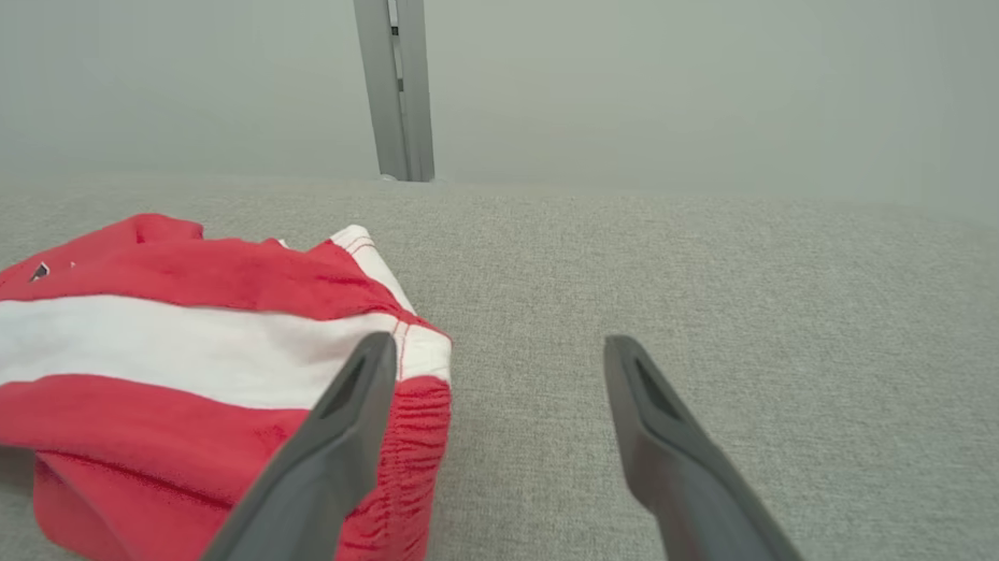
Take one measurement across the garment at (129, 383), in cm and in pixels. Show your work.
Actual size ≈ 12.6 cm
Opposite edges: (85, 555), (173, 219)
Size in the image = √((173 − 85)² + (555 − 219)²) = 347 px
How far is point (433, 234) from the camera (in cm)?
32.2
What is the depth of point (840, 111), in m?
0.595
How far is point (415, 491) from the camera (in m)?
0.135
